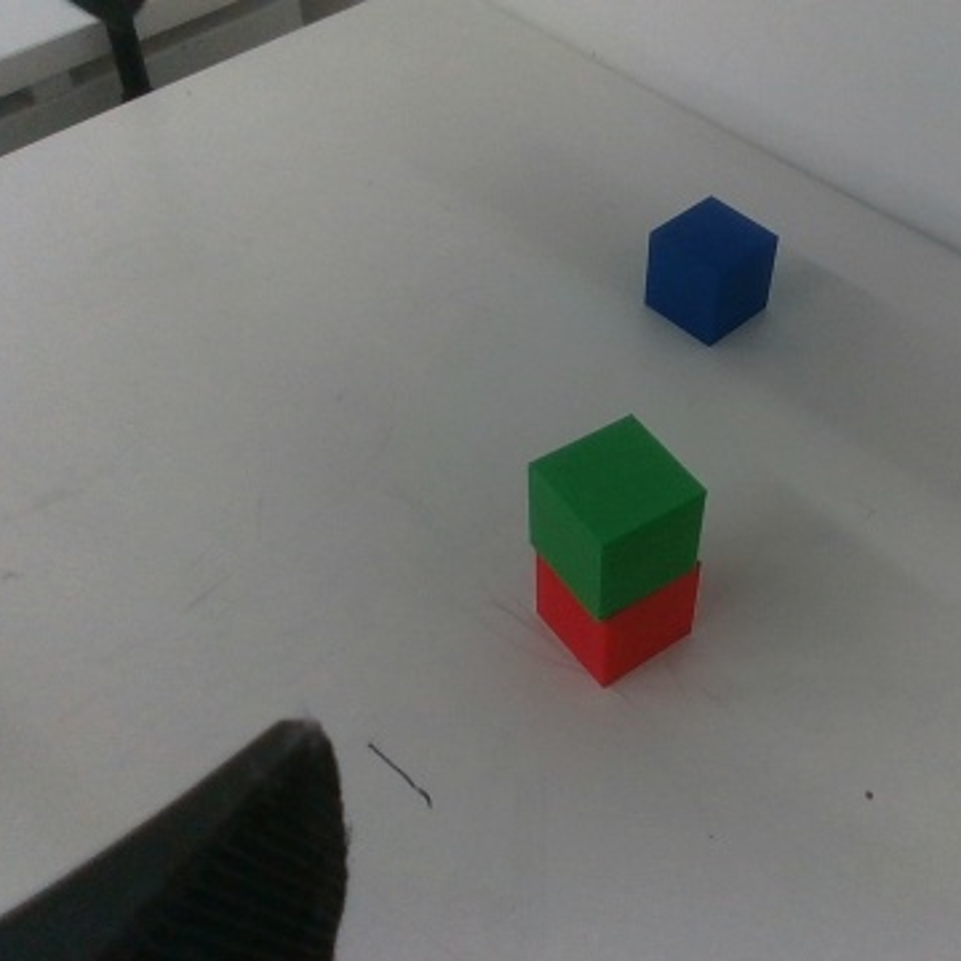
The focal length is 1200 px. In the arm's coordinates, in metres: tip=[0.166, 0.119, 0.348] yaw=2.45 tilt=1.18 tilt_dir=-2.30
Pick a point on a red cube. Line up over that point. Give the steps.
Red cube: at (617, 625)
Spot straight below the gripper: below the picture
Offset right in the picture ≈ 0.003 m
Offset up in the picture ≈ 0.255 m
Picture right, in the arm's axes = (cos(yaw), sin(yaw)) = (cos(2.45), sin(2.45)) = (-0.770, 0.638)
Picture up, in the arm's axes = (-sin(yaw), cos(yaw)) = (-0.638, -0.770)
Move = offset right * picture right + offset up * picture up = 0.003 * (-0.770, 0.638) + 0.255 * (-0.638, -0.770) = (-0.165, -0.194) m
Target = tip + move = (0.166, 0.119) + (-0.165, -0.194) = (0.001, -0.075) m
Distance to move = sqrt((-0.165)^2 + (-0.194)^2) = 0.255 m
Lined up before moving (within 0.02 m)? 0.255 >= 0.02, so no
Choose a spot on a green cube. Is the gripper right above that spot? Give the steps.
Green cube: at (617, 503)
Spot straight below the gripper: below the picture
Offset right in the picture ≈ 0.000 m
Offset up in the picture ≈ 0.264 m
Picture right, in the arm's axes = (cos(yaw), sin(yaw)) = (cos(2.45), sin(2.45)) = (-0.770, 0.638)
Picture up, in the arm's axes = (-sin(yaw), cos(yaw)) = (-0.638, -0.770)
Move = offset right * picture right + offset up * picture up = 0.000 * (-0.770, 0.638) + 0.264 * (-0.638, -0.770) = (-0.168, -0.203) m
Target = tip + move = (0.166, 0.119) + (-0.168, -0.203) = (-0.002, -0.084) m
Distance to move = sqrt((-0.168)^2 + (-0.203)^2) = 0.264 m
Lined up (within 0.02 m)? 0.264 >= 0.02, so no
